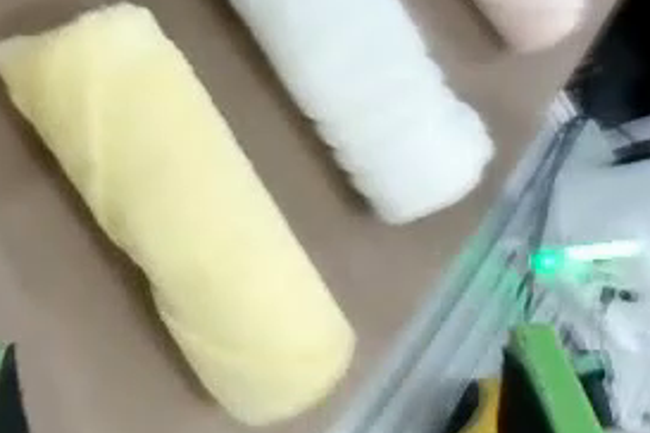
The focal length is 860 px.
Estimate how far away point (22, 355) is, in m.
0.386
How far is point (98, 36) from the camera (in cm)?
38.0
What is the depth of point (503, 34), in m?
0.661
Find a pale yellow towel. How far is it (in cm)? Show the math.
Location: (136, 132)
Edge pixels: (63, 26), (315, 401)
Span in pixels = sqrt((315 - 63)^2 + (401 - 26)^2) = 452 px
Actual span ≈ 21.1 cm
Distance = focal length * actual span / span in pixels = 860 * 21.1 / 452 = 40.1 cm
